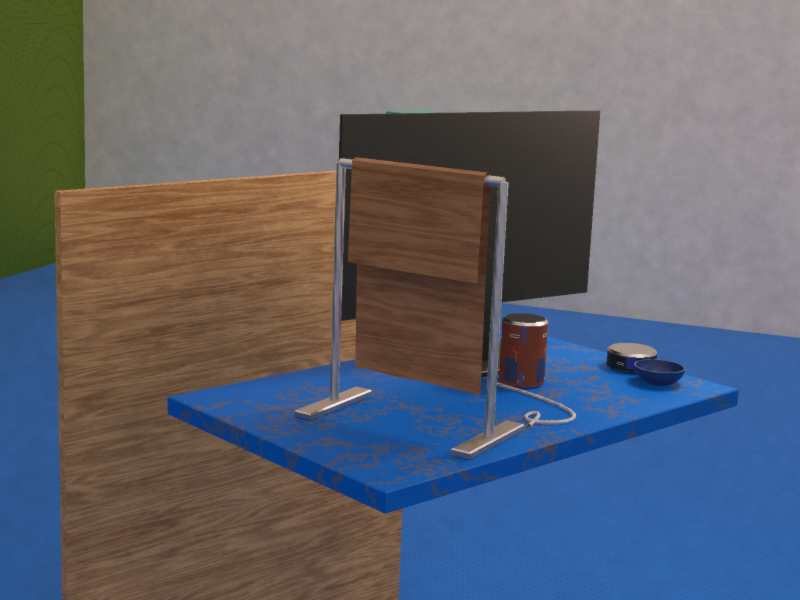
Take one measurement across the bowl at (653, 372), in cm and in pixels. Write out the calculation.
Real size ≈ 7.7 cm
Endpoints: (636, 372), (684, 372)
Size in pixels = 684 − 636 = 48 px
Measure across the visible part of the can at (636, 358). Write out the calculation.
Real size ≈ 8.2 cm
Endpoints: (607, 358), (656, 358)
Size in pixels = 656 − 607 = 49 px
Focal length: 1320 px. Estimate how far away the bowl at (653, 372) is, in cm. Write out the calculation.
Distance from the camera = focal length × real size / size in pixels = 1320 × 7.7 / 48 = 211.8 cm
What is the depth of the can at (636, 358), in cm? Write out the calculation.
Distance from the camera = focal length × real size / size in pixels = 1320 × 8.2 / 49 = 220.9 cm
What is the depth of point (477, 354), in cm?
186.0
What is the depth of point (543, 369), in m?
2.139
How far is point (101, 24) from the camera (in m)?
6.302
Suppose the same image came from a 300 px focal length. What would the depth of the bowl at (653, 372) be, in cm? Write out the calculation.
Distance from the camera = focal length × real size / size in pixels = 300 × 7.7 / 48 = 48.1 cm
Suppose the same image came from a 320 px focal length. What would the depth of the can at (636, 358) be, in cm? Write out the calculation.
Distance from the camera = focal length × real size / size in pixels = 320 × 8.2 / 49 = 53.6 cm
